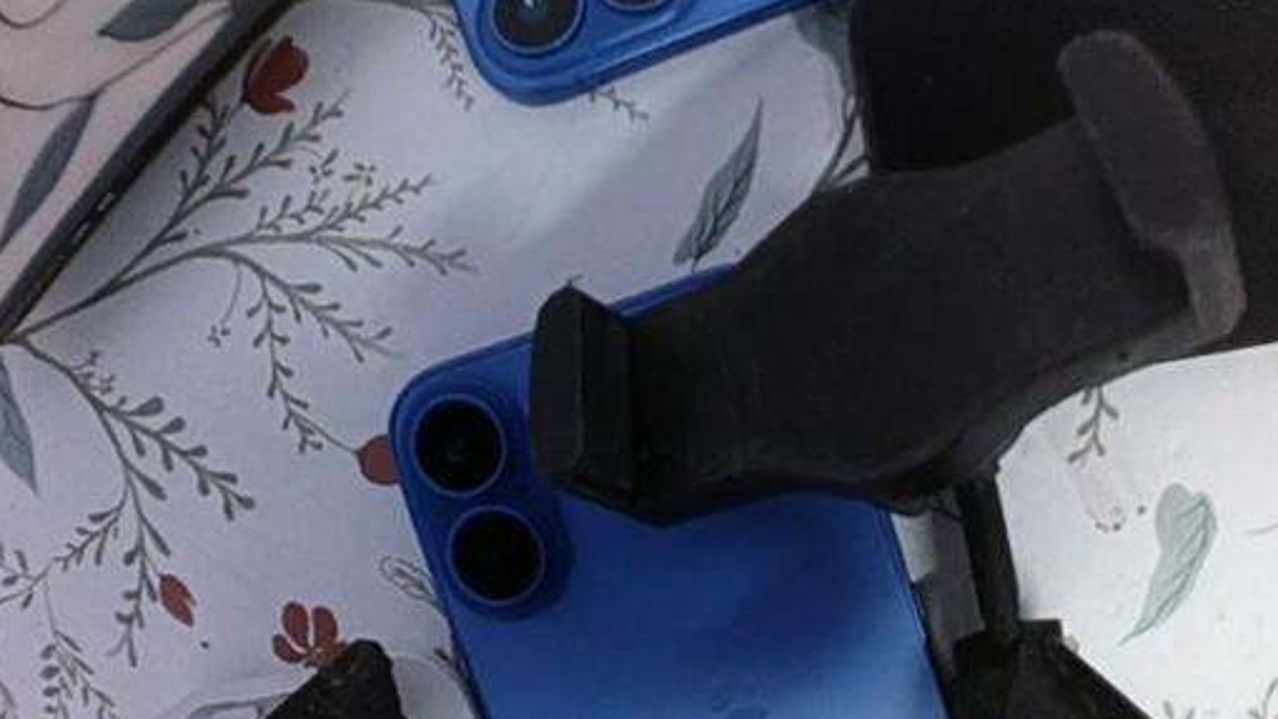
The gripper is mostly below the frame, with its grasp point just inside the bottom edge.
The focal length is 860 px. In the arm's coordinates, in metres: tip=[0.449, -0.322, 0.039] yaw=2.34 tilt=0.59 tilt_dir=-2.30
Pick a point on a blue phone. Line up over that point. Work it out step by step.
Blue phone: at (707, 692)
Where the gripper would land: (717, 631)
Offset right in the picture ≈ -0.001 m
Offset up in the picture ≈ -0.010 m
Picture right, in the arm's axes = (cos(yaw), sin(yaw)) = (cos(2.34), sin(2.34)) = (-0.696, 0.718)
Picture up, in the arm's axes = (-sin(yaw), cos(yaw)) = (-0.718, -0.696)
Move = offset right × picture right + offset up × picture up = -0.001 × (-0.696, 0.718) + (-0.010) × (-0.718, -0.696) = (0.008, 0.006) m
New position = tip + move = (0.449, -0.322) + (0.008, 0.006) = (0.457, -0.316) m
Length of the move = √(0.008² + 0.006²) = 0.010 m
Lined up already (within 0.02 m)? 0.010 < 0.02, so yes
